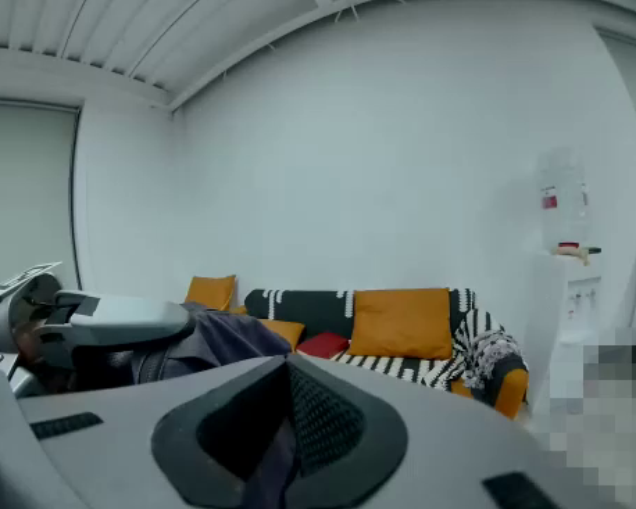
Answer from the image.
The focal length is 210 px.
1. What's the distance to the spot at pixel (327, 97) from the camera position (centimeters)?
Roughly 130.2 centimeters.
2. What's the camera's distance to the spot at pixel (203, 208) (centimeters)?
Roughly 185.9 centimeters.
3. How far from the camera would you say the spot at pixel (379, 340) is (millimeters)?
Roughly 1070 millimeters.
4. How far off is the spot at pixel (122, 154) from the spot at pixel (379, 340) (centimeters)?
Roughly 262.6 centimeters.
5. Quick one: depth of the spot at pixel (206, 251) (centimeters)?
Roughly 190.7 centimeters.
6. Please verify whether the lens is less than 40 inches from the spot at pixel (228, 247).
No.
